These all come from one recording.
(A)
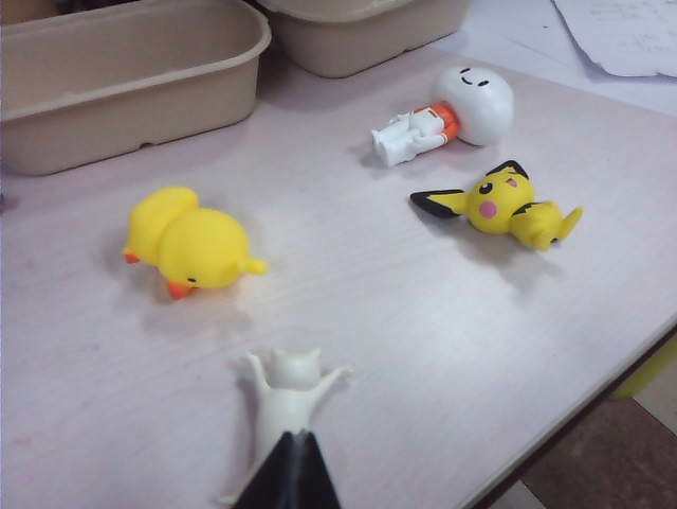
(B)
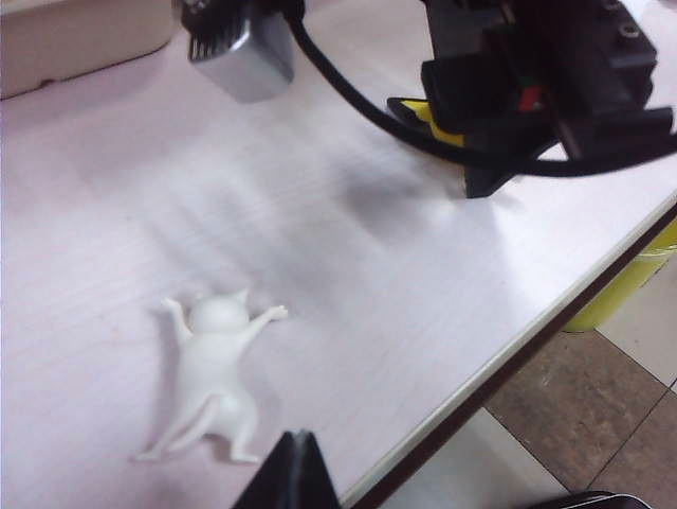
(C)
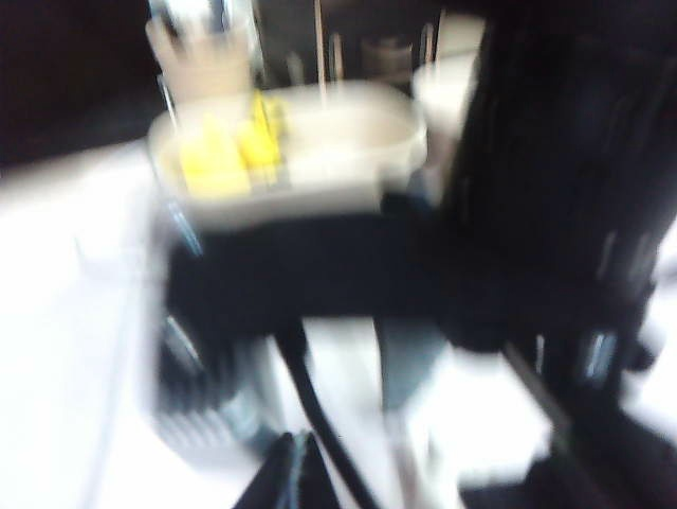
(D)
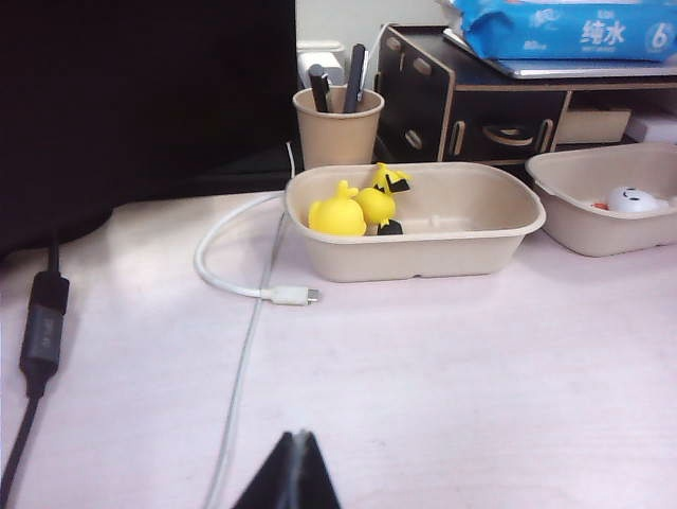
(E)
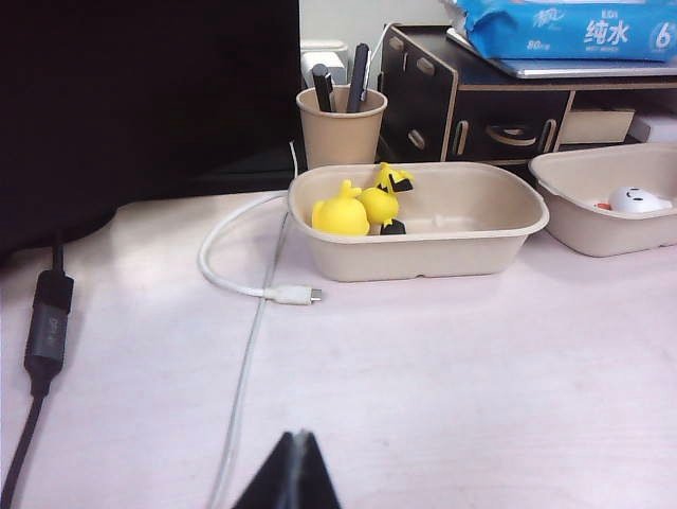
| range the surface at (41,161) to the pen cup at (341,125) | 19.9 cm |
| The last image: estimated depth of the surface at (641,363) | 28.8 cm |
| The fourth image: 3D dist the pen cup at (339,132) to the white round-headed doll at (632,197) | 23.3 cm |
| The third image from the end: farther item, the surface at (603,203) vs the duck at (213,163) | The duck at (213,163) |
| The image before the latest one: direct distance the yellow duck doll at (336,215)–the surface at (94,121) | 16.1 cm |
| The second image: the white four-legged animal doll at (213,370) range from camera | 14.7 cm |
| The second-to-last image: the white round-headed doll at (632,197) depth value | 37.5 cm |
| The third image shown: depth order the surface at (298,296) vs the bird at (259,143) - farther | The bird at (259,143) |
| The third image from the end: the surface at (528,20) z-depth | 9.4 cm |
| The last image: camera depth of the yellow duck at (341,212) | 33.0 cm |
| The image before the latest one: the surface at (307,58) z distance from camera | 50.8 cm |
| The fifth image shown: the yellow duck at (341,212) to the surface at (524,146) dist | 18.3 cm |
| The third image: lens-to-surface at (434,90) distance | 39.2 cm |
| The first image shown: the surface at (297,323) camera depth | 20.6 cm |
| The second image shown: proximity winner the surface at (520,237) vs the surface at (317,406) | The surface at (317,406) |
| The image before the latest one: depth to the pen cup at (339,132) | 37.2 cm |
